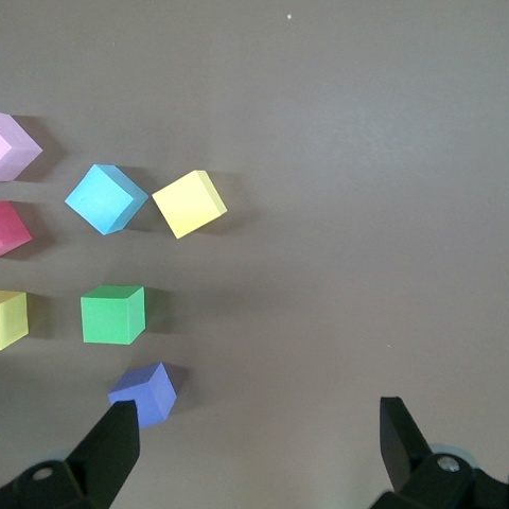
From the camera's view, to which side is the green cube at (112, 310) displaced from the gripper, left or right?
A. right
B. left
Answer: B
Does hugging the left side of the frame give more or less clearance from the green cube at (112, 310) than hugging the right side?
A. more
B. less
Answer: B
